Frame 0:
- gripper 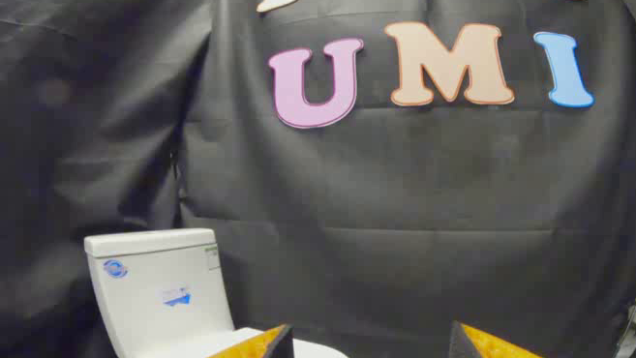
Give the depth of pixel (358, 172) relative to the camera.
About 0.829 m
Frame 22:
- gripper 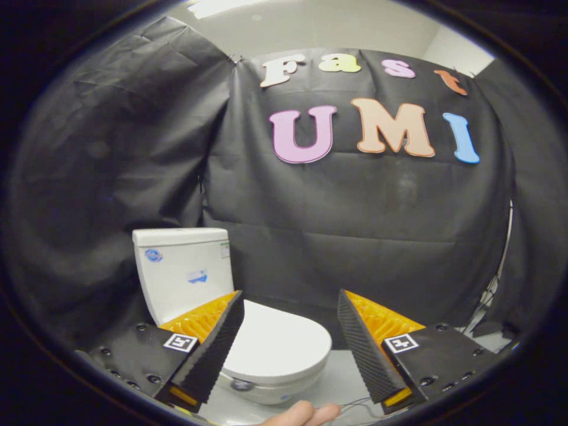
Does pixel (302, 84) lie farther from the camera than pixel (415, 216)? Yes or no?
Yes
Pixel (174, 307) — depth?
About 0.470 m
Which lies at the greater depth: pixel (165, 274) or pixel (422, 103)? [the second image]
Pixel (422, 103)
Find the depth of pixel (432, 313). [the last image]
About 0.559 m
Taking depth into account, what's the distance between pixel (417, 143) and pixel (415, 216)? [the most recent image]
About 0.341 m
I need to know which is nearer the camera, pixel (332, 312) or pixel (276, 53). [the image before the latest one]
Pixel (332, 312)
